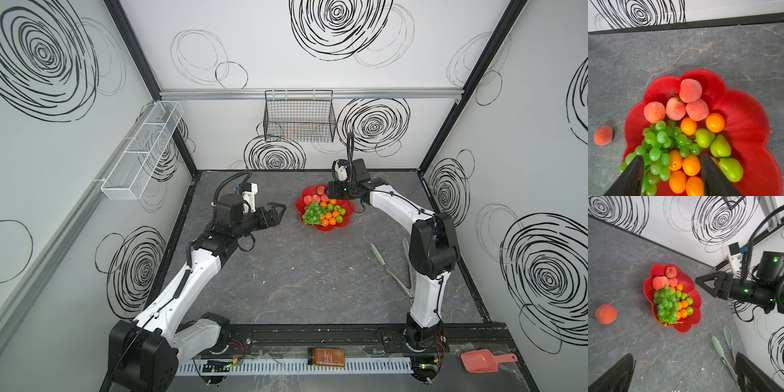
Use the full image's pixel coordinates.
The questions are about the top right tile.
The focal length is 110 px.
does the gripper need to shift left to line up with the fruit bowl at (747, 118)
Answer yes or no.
no

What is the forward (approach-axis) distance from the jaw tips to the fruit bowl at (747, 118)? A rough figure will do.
Around 3 in to go.

